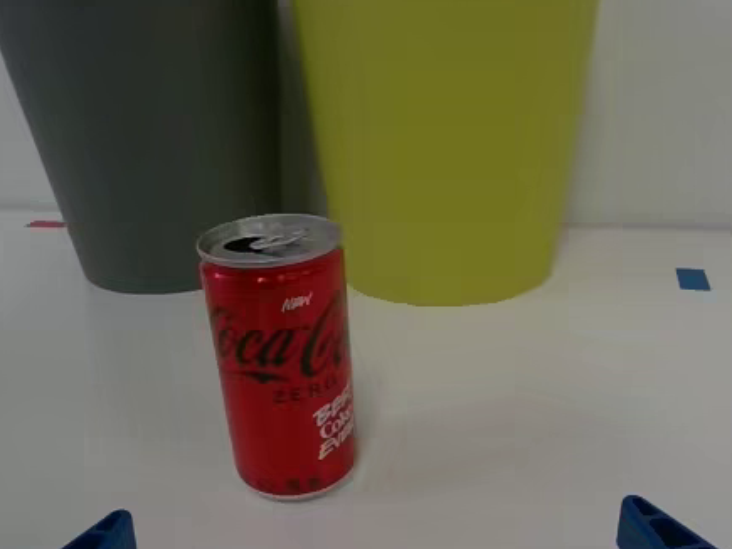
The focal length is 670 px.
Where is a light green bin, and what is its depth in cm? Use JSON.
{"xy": [450, 76], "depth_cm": 34.9}
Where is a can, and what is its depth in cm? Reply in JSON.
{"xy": [280, 357], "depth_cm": 22.9}
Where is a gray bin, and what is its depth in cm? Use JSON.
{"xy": [143, 95], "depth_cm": 39.6}
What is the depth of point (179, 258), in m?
0.453
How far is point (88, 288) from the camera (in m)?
0.478
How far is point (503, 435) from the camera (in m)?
0.300
